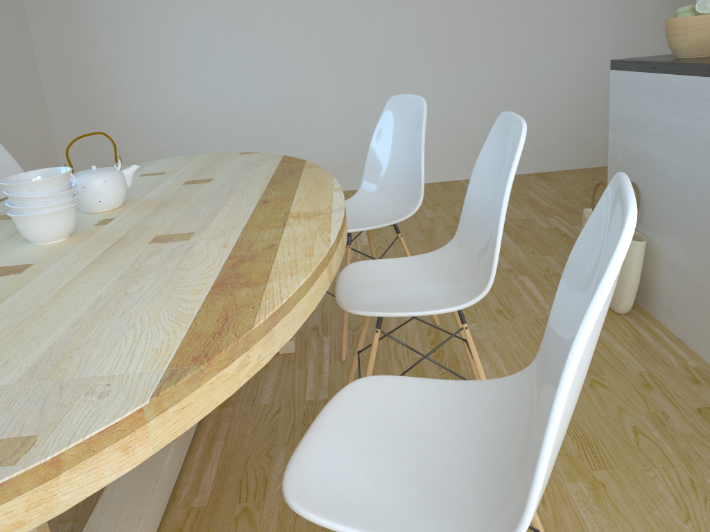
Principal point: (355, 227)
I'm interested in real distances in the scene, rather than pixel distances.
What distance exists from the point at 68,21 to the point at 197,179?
330 centimetres

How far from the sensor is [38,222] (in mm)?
1356

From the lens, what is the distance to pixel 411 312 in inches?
58.0

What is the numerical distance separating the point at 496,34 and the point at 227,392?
14.3 feet

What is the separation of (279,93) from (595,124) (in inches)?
98.0

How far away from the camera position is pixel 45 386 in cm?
76

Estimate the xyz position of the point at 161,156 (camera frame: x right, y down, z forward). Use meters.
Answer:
(-1.53, -0.56, 4.83)

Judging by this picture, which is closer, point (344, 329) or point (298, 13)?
point (344, 329)

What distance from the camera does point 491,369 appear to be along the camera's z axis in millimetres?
2093

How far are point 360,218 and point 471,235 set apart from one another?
0.75m

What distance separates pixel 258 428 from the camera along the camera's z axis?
1887 mm

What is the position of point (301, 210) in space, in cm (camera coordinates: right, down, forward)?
(-13, -4, 149)

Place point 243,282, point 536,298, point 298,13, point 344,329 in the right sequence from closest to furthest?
point 243,282 → point 344,329 → point 536,298 → point 298,13

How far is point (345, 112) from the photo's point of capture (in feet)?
15.6

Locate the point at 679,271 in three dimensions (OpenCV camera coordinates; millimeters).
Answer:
(1131, 156, 2141)

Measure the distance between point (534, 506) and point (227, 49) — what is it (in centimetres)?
441

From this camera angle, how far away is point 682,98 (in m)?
2.01

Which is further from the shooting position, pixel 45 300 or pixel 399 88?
pixel 399 88

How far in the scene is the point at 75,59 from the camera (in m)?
4.62

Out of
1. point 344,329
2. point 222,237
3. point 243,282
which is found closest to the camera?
point 243,282

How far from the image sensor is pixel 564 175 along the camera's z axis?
15.6 feet

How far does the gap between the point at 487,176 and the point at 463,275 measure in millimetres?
280

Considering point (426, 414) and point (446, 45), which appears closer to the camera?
point (426, 414)
